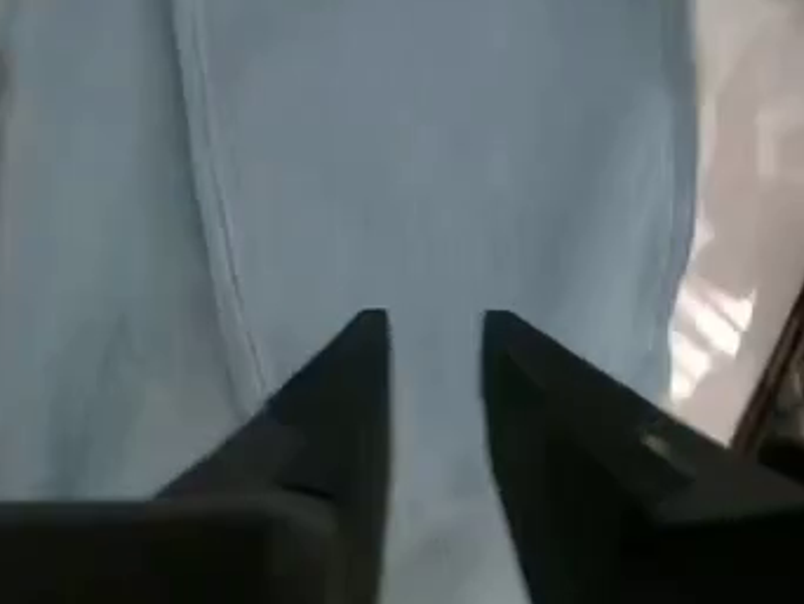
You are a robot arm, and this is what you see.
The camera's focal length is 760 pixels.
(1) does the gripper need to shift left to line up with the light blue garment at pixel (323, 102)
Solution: Yep.
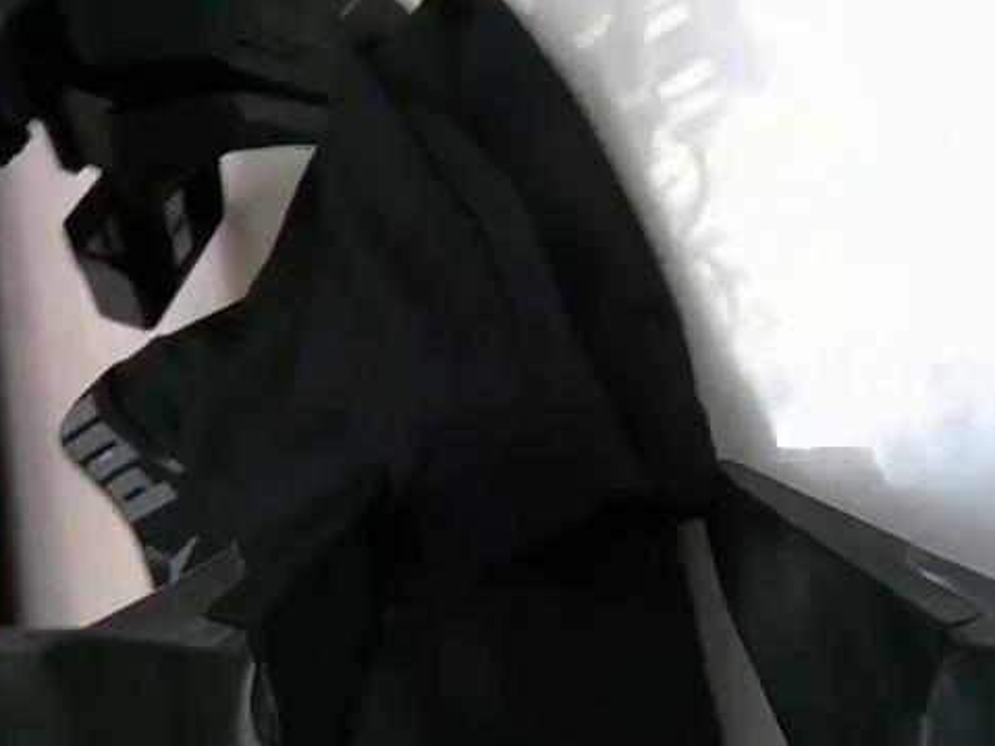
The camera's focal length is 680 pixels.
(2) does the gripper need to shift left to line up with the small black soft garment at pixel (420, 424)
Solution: Yep.
